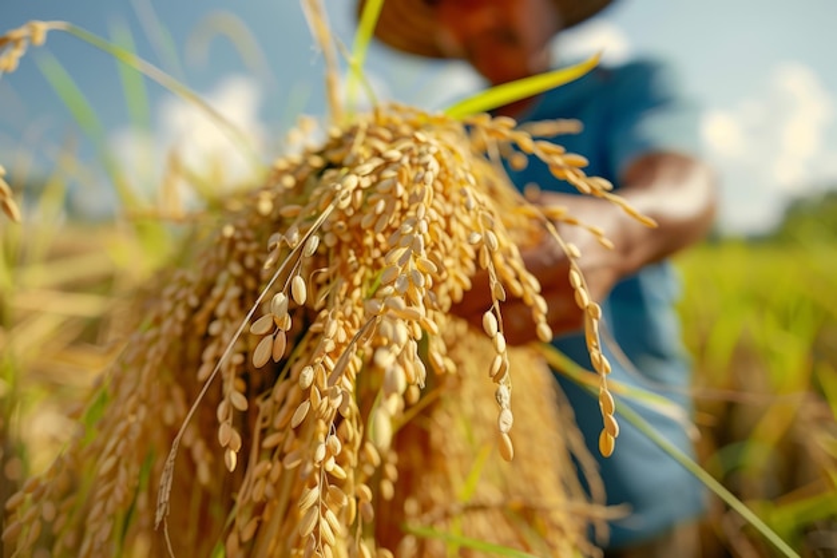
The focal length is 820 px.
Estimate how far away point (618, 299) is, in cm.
115.9
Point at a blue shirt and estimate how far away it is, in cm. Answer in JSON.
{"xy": [635, 299], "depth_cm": 115.3}
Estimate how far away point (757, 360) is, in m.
1.503
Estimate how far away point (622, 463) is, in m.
1.075
